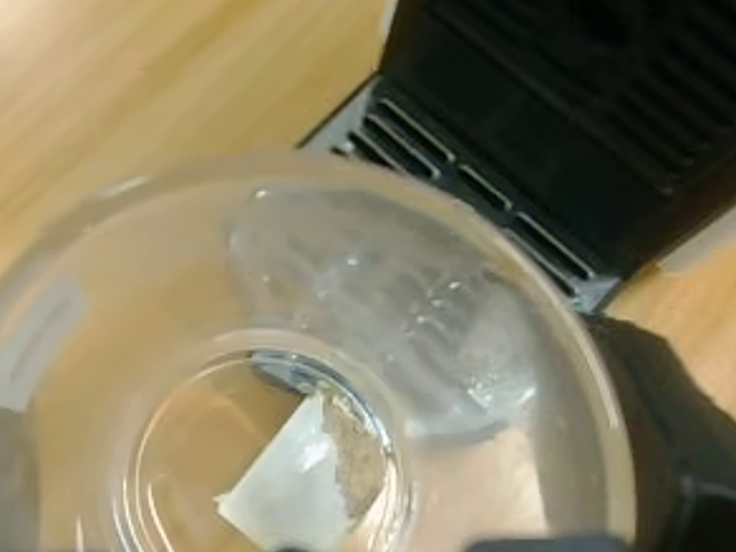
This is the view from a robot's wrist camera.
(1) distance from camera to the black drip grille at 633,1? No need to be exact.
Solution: 6 inches.
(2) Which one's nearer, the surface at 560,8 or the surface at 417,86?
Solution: The surface at 560,8.
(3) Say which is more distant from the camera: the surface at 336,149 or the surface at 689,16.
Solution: The surface at 336,149.
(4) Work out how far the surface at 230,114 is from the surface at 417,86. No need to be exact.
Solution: 2 inches.
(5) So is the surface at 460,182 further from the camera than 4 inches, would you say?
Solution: Yes.
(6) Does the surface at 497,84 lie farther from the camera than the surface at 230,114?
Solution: No.
